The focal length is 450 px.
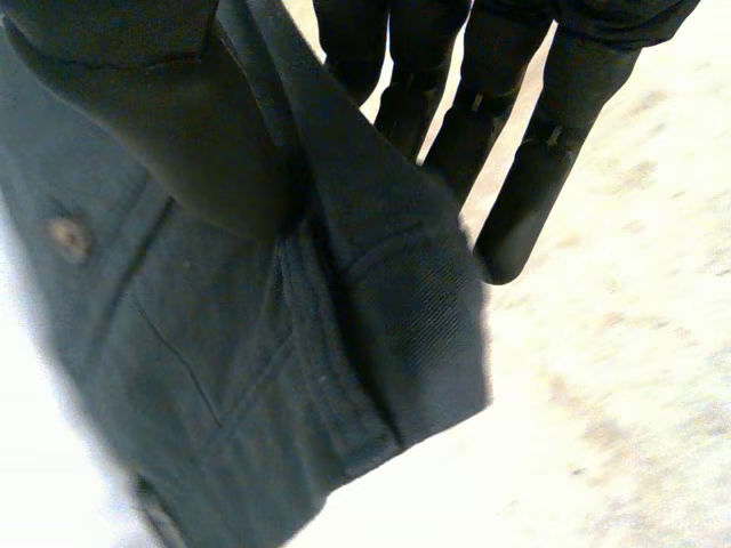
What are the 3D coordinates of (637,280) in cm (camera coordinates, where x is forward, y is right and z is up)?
(51.3, 31.7, -1.2)

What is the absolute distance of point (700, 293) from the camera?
48.7cm

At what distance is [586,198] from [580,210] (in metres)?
0.02

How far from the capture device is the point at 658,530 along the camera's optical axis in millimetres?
493

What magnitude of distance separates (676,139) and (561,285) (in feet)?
0.68

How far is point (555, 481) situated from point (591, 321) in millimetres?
198

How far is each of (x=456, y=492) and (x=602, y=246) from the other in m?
0.36

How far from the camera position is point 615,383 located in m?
0.52

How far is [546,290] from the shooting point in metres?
0.55

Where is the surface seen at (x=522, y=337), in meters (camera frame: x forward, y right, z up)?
(0.564, 0.202, -0.084)

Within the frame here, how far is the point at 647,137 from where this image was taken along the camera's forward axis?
0.52 m

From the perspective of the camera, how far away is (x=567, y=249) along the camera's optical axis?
543mm

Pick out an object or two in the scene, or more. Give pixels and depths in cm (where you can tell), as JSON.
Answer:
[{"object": "garment", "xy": [230, 341]}, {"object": "small round brown button", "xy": [69, 239]}, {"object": "table", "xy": [617, 388], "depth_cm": 51.8}]

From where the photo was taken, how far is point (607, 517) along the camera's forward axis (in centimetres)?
51.4

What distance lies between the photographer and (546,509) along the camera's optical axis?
0.54 meters
